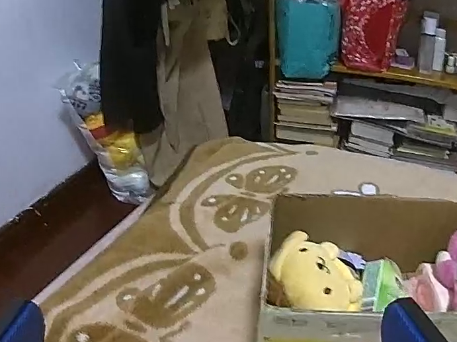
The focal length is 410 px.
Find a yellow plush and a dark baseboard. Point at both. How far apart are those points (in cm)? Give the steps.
Yellow plush: pixel (309, 274), depth ≈ 33.3 cm
Dark baseboard: pixel (40, 241), depth ≈ 127.3 cm
Offset across the image ≈ 66.7 cm
Depth offset = 127.3 - 33.3 = 94.0 cm
Distance = sqrt(offset across the image^2 + depth offset^2) = sqrt(66.7^2 + 94.0^2) = 115.3 cm
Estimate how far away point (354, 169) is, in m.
0.667
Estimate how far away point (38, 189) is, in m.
1.276
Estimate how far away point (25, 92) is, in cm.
112.6
